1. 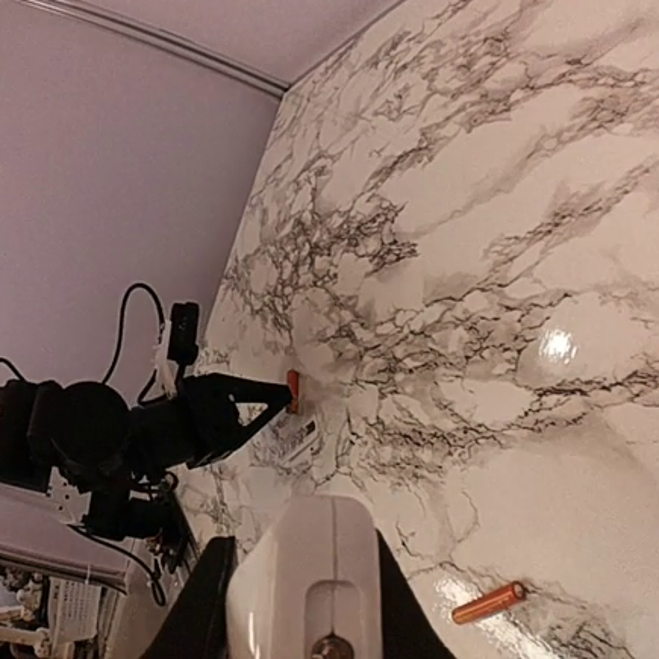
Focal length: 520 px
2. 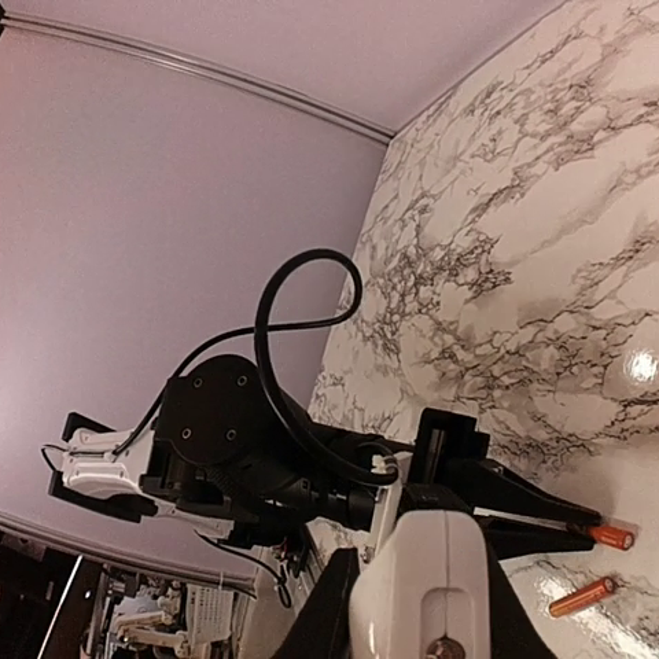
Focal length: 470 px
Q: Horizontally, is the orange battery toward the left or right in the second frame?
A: Right.
